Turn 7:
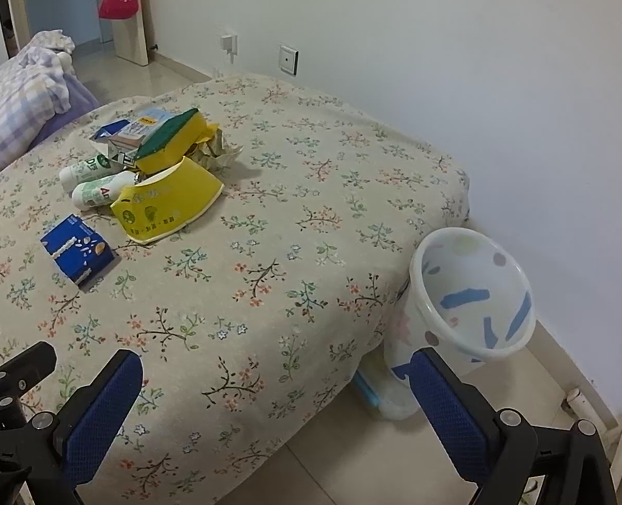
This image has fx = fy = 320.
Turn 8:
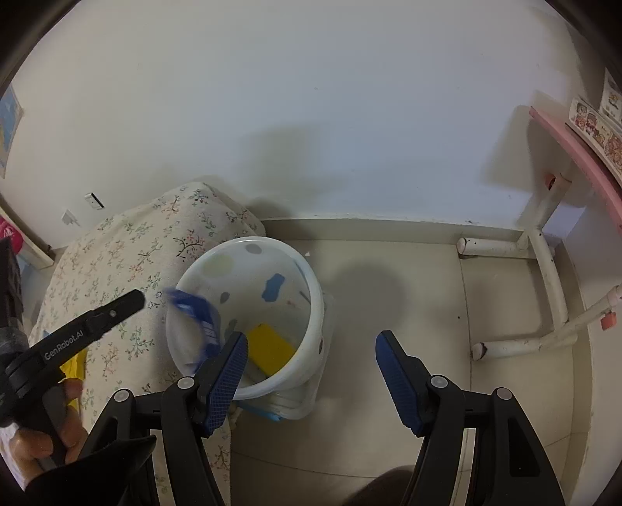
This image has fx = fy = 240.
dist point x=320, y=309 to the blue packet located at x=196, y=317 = 166 mm
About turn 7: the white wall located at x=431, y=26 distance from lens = 526 mm
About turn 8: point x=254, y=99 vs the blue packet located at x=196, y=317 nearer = the blue packet located at x=196, y=317
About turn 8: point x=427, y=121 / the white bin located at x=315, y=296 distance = 367 mm
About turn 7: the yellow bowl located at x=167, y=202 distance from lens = 313 mm
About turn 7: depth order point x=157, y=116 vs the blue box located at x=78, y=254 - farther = point x=157, y=116
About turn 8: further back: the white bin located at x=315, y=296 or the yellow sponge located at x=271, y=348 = the yellow sponge
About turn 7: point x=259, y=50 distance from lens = 989 mm
